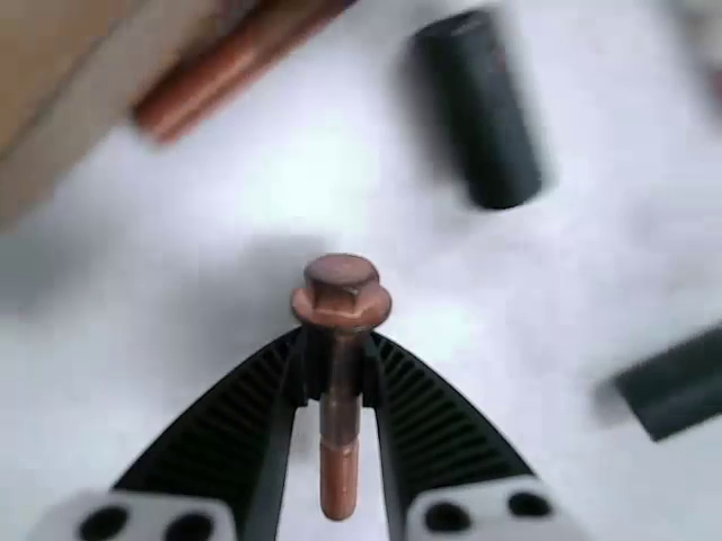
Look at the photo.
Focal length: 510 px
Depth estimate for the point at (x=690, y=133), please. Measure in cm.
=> 11.5 cm
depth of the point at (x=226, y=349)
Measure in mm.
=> 139 mm
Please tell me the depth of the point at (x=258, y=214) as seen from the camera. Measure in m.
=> 0.122 m
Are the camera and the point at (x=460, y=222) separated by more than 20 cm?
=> no
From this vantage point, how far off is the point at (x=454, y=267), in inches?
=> 5.1 in
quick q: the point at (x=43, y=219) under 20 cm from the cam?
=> yes
